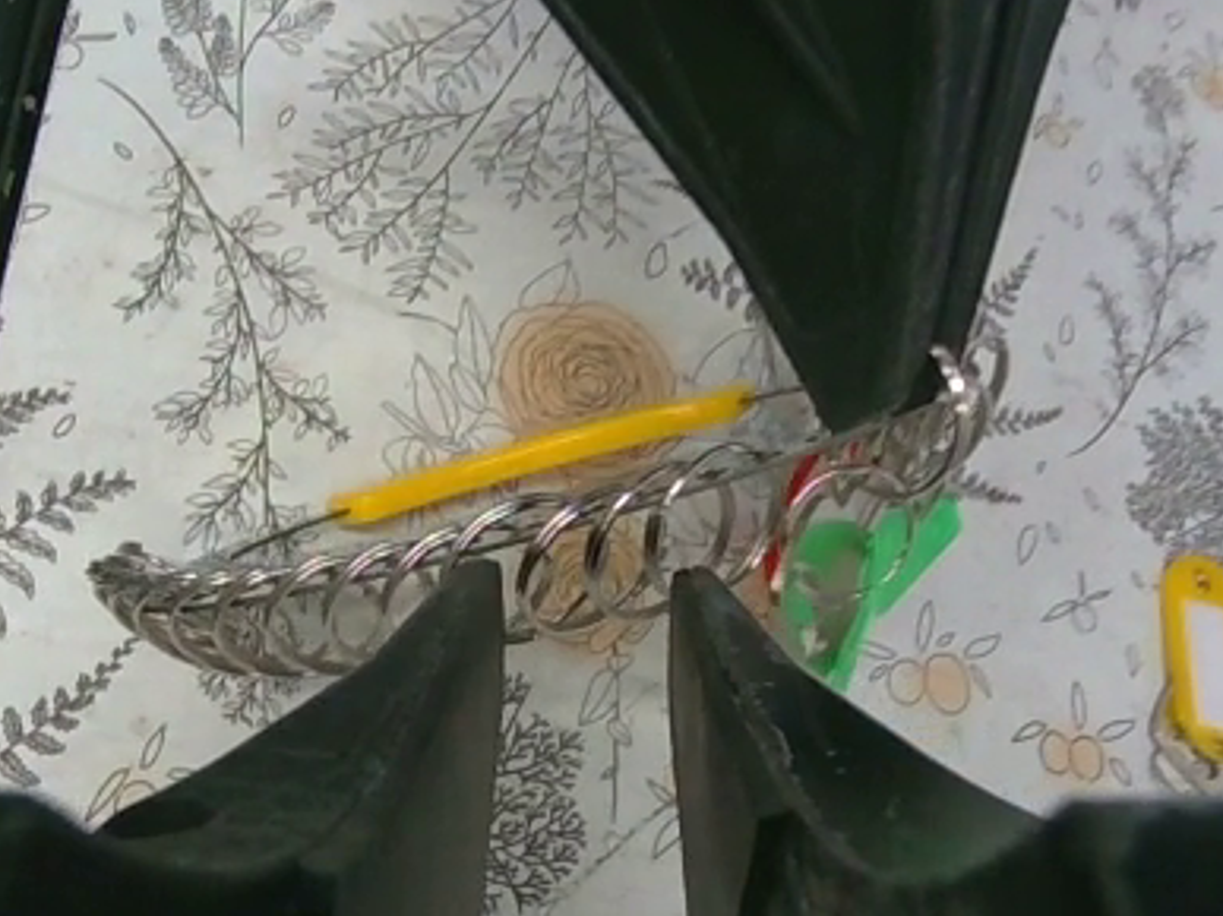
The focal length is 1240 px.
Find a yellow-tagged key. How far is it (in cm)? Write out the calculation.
Position in the image: (1205, 620)
Opposite edges: (1205, 559), (1220, 763)
Apparent span = sqrt((1220 - 1205)^2 + (763 - 559)^2) = 205 px
Actual span ≈ 4.8 cm
Depth = focal length * actual span / apparent span = 1240 * 4.8 / 205 = 29.0 cm
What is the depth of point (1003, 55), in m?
0.136
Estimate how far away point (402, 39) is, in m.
0.270
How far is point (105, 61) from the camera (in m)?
0.246
